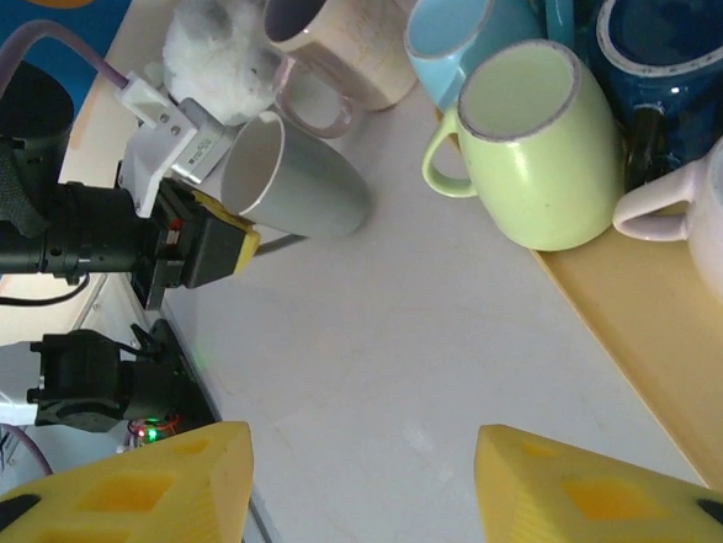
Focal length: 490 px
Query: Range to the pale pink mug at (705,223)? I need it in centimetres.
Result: 18.3
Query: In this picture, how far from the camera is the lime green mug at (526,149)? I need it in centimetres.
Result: 22.2
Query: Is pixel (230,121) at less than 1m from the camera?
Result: Yes.
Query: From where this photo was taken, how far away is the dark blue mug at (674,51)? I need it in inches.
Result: 8.3
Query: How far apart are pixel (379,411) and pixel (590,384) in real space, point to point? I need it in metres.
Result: 0.154
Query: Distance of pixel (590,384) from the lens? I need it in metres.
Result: 0.279
